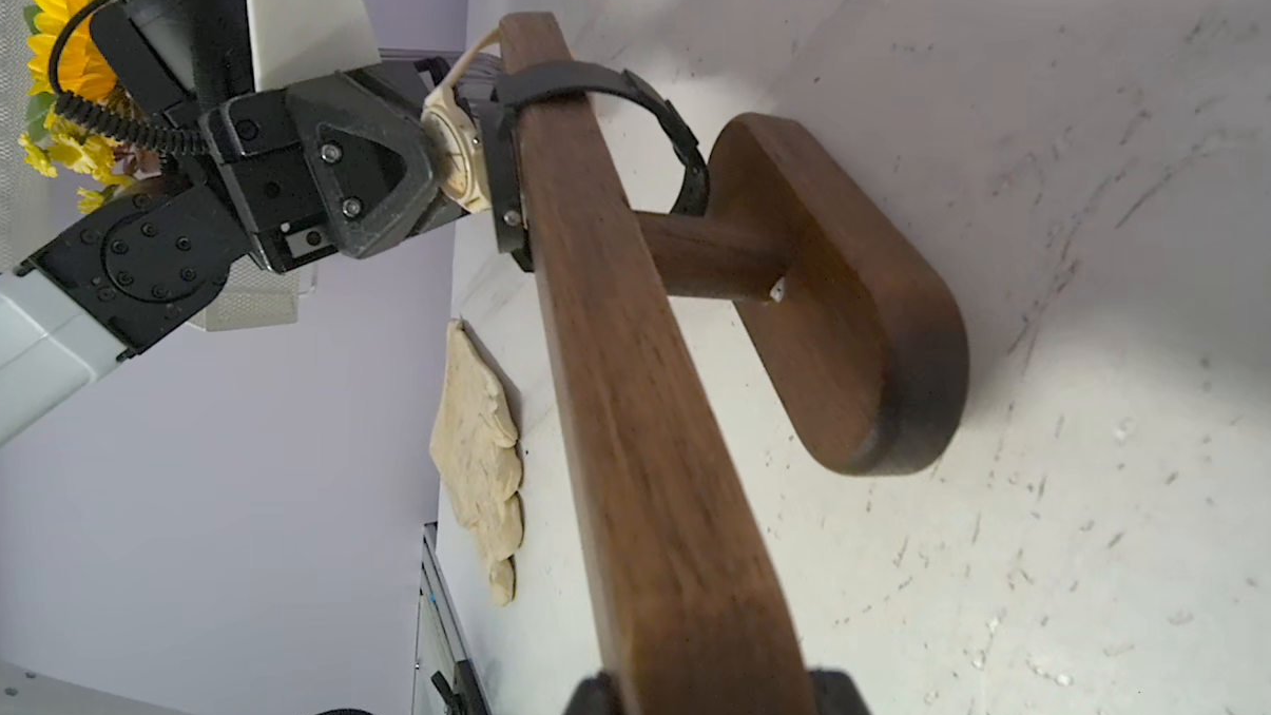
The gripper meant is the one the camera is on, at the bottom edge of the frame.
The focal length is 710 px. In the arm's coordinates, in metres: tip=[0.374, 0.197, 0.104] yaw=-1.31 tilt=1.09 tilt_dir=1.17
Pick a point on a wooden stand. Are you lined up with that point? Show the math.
Wooden stand: pixel (845, 308)
Where the gripper would land if lowered vertically: (1098, 607)
Offset right in the image ≈ -0.047 m
Offset up in the image ≈ 0.061 m
Image right, in the arm's axes = (cos(yaw), sin(yaw)) = (cos(-1.31), sin(-1.31)) = (0.258, -0.966)
Image up, in the arm's axes = (-sin(yaw), cos(yaw)) = (0.966, 0.258)
Move = offset right * image right + offset up * image up = -0.047 * (0.258, -0.966) + 0.061 * (0.966, 0.258) = (0.047, 0.061) m
Target = tip + move = (0.374, 0.197) + (0.047, 0.061) = (0.421, 0.258) m
Distance to move = sqrt(0.047^2 + 0.061^2) = 0.077 m
Lined up (within 0.02 m)? 0.077 >= 0.02, so no
